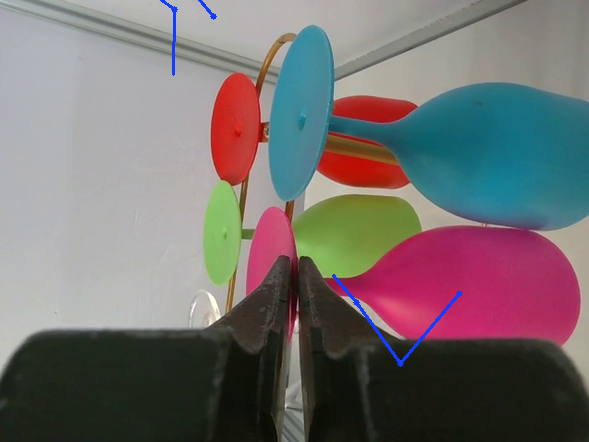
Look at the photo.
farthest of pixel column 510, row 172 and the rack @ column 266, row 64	The rack @ column 266, row 64
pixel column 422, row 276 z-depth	18.1 cm
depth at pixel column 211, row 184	74.4 cm
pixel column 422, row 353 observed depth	3.3 cm
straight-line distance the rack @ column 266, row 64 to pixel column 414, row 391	23.1 cm
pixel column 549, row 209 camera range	17.8 cm
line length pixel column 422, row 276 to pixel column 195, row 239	61.7 cm
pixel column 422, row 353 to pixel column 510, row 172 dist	16.6 cm
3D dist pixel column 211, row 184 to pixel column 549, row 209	64.4 cm
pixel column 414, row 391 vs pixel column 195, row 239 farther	Pixel column 195, row 239
